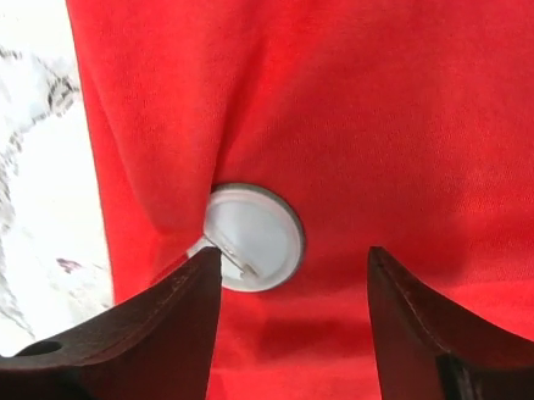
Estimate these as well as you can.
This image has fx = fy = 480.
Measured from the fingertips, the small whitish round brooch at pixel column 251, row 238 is 2 cm away.
